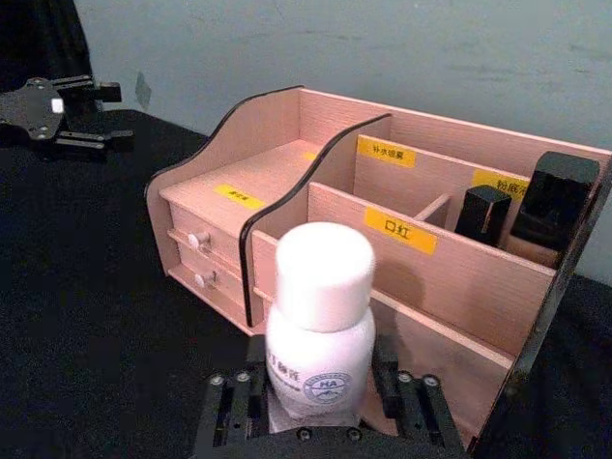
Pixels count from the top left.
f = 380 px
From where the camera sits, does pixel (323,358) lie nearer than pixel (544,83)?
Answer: yes
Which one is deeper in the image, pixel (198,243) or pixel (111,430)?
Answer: pixel (198,243)
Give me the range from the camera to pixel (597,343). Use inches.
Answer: approx. 11.0 inches
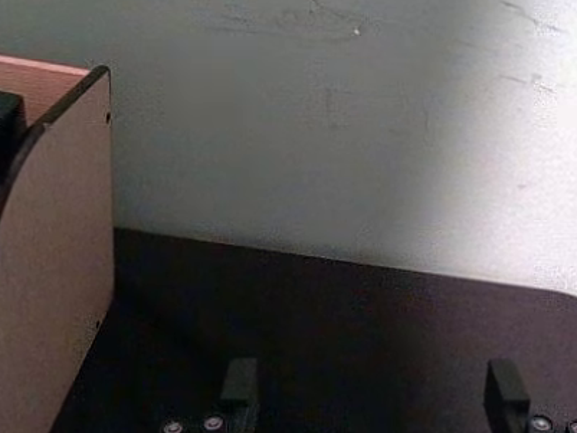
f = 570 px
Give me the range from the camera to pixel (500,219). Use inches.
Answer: approx. 15.1 inches
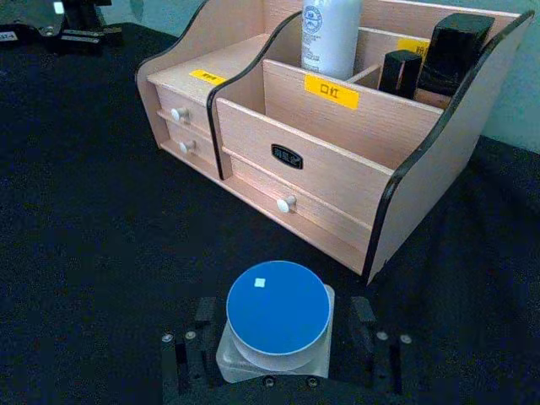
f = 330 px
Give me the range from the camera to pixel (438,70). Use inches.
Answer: approx. 8.4 inches
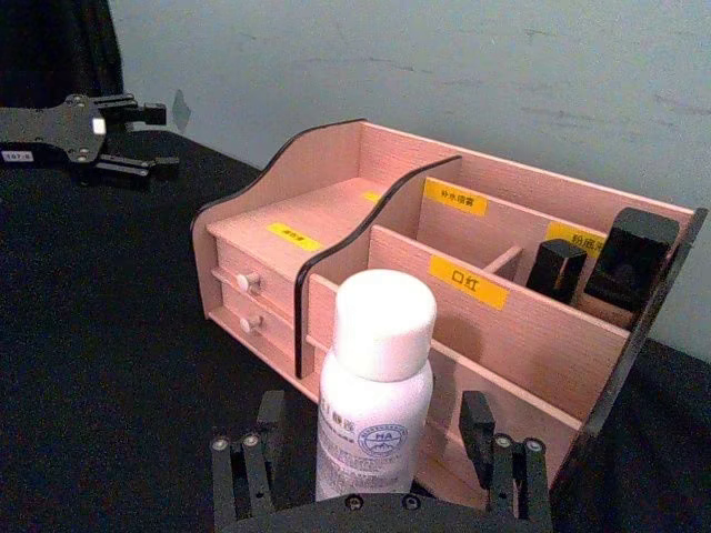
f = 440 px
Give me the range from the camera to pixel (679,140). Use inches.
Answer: approx. 12.7 inches
